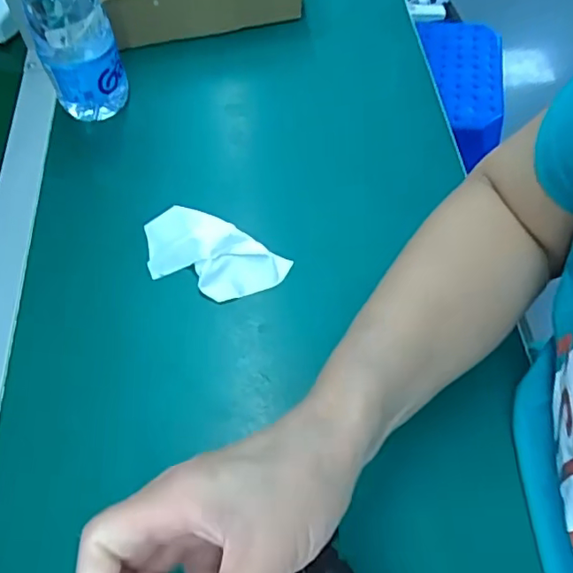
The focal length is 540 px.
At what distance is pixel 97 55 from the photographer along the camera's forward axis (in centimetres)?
42.6

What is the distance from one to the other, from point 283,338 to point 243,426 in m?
0.068

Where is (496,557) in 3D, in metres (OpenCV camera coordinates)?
(0.112, 0.149, 0.307)

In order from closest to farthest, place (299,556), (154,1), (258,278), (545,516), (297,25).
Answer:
(299,556), (545,516), (258,278), (154,1), (297,25)

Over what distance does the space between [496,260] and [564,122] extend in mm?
80

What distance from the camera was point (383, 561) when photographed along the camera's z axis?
0.977 feet

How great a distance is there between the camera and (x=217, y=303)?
1.246 ft

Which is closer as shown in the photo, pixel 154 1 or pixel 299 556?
pixel 299 556

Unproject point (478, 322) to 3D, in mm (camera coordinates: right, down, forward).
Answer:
(104, 21, 315)

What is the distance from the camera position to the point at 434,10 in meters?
1.592

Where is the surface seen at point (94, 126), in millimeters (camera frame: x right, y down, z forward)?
(-181, -147, 482)

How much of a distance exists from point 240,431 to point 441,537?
127mm

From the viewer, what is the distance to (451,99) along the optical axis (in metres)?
0.928

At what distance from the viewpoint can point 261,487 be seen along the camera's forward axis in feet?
0.669

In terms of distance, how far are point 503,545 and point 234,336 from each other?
19.8 centimetres

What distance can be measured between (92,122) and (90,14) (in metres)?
0.101

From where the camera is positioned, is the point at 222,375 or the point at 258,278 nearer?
the point at 222,375

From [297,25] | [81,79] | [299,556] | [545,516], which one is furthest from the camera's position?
[297,25]

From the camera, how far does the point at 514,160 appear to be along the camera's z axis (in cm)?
32.1

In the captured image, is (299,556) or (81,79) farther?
(81,79)

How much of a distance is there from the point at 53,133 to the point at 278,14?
251 millimetres

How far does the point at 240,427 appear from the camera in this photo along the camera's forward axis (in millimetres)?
336

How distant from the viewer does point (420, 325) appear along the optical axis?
29.6 centimetres
